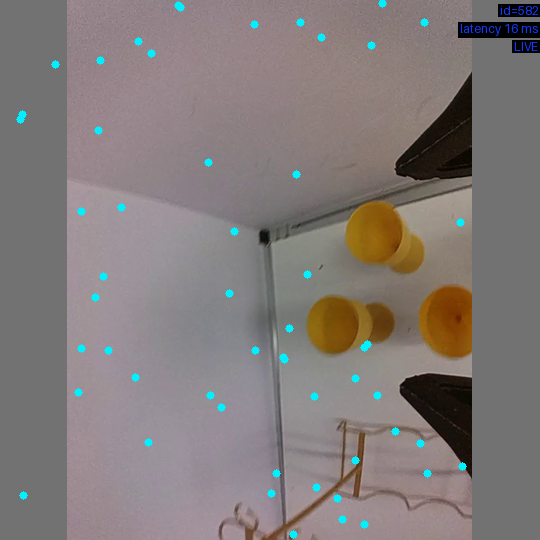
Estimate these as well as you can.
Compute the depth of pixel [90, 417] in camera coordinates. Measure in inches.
14 inches
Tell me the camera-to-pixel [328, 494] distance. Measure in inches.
14 inches
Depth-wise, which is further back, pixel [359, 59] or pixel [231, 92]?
pixel [231, 92]
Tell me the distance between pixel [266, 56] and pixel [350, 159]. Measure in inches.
10 inches
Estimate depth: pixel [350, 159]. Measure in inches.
17 inches
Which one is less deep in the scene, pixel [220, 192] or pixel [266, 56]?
pixel [266, 56]
